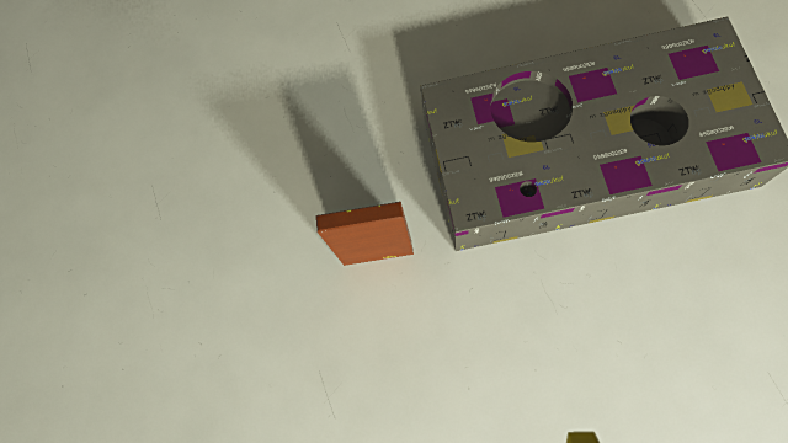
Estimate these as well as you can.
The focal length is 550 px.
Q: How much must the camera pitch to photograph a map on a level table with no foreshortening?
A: 20 degrees
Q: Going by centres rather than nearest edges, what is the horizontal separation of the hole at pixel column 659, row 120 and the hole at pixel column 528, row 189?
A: 83 millimetres
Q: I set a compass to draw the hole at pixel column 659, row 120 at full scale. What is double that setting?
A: 31 millimetres
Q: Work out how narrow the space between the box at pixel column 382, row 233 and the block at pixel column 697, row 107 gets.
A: 24 millimetres
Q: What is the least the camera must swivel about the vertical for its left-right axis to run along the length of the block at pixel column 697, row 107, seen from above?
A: 11 degrees
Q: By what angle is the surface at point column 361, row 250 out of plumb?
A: 0 degrees
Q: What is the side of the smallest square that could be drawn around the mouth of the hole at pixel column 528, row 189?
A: 9 millimetres
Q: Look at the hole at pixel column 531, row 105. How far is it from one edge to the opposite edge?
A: 46 millimetres
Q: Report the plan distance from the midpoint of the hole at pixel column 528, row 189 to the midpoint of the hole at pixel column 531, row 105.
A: 51 millimetres
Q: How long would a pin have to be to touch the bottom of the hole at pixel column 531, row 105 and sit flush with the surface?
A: 10 millimetres
